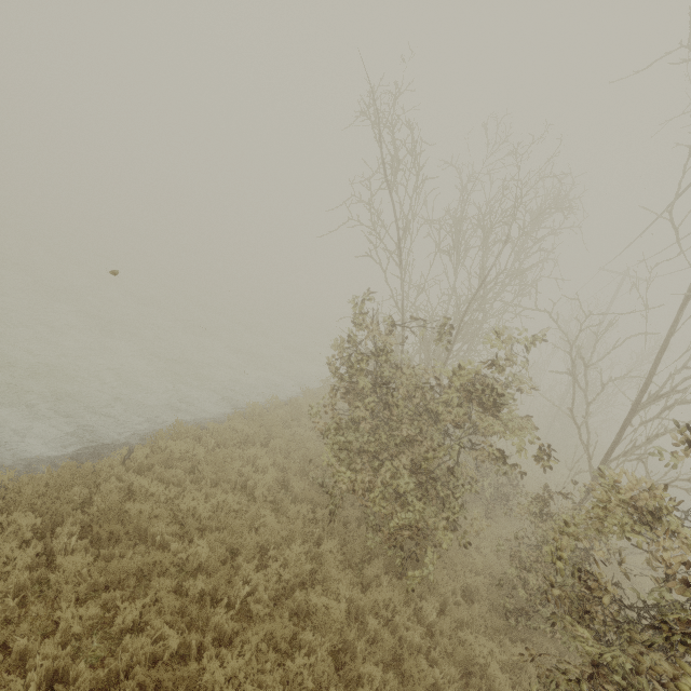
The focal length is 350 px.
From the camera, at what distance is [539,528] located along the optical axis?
7.16 m

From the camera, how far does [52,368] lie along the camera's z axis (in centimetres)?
1207

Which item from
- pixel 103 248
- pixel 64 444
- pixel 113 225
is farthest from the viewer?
pixel 113 225

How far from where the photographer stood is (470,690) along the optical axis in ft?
18.6

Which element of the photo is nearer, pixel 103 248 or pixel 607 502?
pixel 607 502

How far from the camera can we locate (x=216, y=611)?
17.9 feet

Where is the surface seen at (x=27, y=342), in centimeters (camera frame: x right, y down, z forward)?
(-1220, -10, 1326)

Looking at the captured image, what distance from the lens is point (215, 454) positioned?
9266 mm

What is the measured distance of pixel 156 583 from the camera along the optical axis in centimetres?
546

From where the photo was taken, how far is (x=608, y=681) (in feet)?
13.3

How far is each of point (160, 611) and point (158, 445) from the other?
437 cm

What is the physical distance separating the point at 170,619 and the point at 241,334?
21.2 metres

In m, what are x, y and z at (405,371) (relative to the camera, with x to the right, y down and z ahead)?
(1.20, 0.53, 6.91)

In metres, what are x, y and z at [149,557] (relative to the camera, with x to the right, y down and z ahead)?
(-3.45, 3.73, 6.07)

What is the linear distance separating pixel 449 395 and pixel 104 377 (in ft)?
41.0

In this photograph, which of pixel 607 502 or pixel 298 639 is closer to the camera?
pixel 607 502

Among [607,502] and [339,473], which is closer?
[607,502]

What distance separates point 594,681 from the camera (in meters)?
4.08

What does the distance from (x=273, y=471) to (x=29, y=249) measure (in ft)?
102

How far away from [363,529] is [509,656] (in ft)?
11.3

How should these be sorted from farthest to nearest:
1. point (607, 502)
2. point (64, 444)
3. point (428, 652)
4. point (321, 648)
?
1. point (64, 444)
2. point (428, 652)
3. point (321, 648)
4. point (607, 502)

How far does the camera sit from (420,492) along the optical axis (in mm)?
7117
